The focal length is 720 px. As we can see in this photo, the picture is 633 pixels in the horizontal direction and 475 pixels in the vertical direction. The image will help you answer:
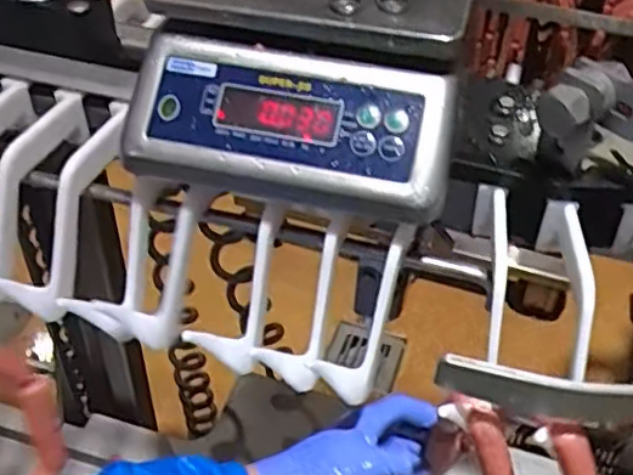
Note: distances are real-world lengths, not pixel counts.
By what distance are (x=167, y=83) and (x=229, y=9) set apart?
0.068 meters

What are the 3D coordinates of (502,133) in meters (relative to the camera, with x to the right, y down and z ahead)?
(0.145, -0.081, 0.553)

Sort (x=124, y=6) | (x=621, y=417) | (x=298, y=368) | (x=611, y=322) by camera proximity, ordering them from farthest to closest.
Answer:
1. (x=611, y=322)
2. (x=124, y=6)
3. (x=298, y=368)
4. (x=621, y=417)

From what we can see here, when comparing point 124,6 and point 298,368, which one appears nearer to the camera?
point 298,368

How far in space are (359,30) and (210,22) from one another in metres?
0.104

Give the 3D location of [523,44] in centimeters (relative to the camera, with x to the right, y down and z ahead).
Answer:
(48.3, -45.2, 164.8)

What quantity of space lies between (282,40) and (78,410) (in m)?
0.705

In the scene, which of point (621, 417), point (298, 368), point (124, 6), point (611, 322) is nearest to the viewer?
point (621, 417)

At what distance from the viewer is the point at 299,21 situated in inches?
18.70

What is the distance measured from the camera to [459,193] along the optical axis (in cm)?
55.6

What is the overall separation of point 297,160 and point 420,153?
0.082 metres

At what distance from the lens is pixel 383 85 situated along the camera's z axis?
1.581ft

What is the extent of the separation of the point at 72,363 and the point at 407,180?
64.3 cm

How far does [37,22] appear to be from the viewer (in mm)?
621

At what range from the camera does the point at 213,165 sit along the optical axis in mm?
492

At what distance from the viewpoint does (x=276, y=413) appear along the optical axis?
1038mm

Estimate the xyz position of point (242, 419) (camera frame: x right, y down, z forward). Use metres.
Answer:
(-0.105, 0.259, 1.043)

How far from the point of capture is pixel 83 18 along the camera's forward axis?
62.2 cm

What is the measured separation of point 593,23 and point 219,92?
125.4 centimetres

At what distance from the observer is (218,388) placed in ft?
3.850

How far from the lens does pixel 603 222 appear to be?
543 mm

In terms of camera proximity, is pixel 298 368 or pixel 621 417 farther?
pixel 298 368
